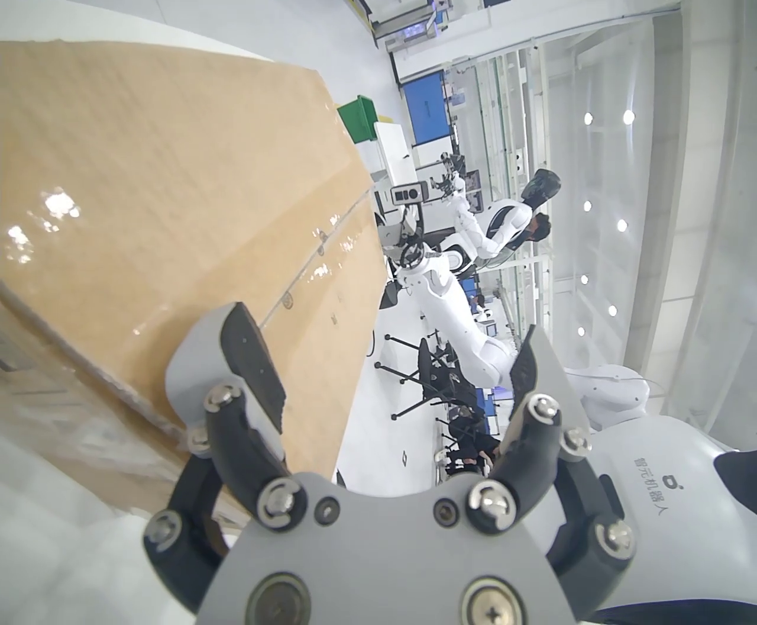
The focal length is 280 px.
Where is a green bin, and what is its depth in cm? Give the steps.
Location: (358, 116)
Edges: (352, 101), (371, 139)
Size in pixels = √((371 − 352)² + (139 − 101)²) = 42 px
Real size ≈ 25.6 cm
Distance = focal length × real size / size in pixels = 280 × 25.6 / 42 = 170.7 cm
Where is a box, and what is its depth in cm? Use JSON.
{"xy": [167, 185], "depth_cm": 10.7}
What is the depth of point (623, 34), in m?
3.549
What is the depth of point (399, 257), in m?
0.527
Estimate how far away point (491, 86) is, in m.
5.059
